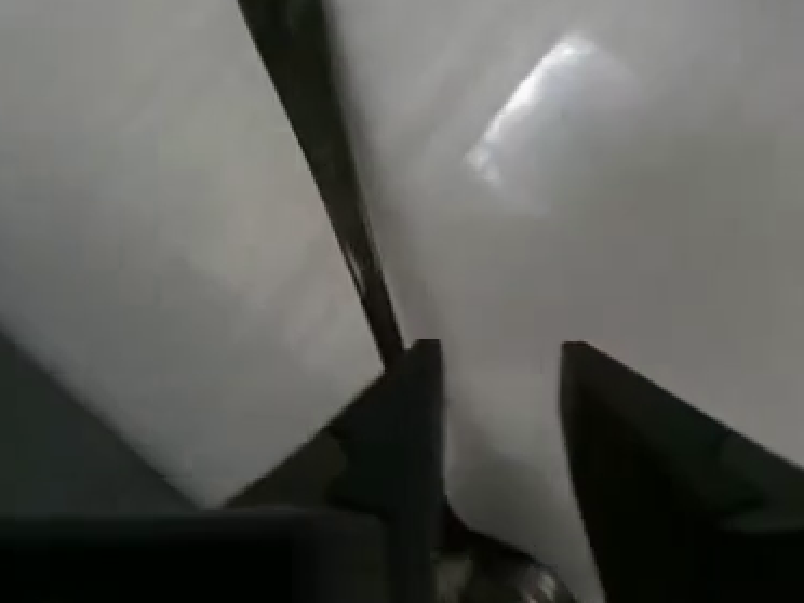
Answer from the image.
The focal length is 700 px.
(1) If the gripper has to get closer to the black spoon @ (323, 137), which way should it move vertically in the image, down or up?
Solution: up
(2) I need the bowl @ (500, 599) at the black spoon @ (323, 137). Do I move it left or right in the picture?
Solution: left
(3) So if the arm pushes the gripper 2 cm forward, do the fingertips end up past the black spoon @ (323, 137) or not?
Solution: no
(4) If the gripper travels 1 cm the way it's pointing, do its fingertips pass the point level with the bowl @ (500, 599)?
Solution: no
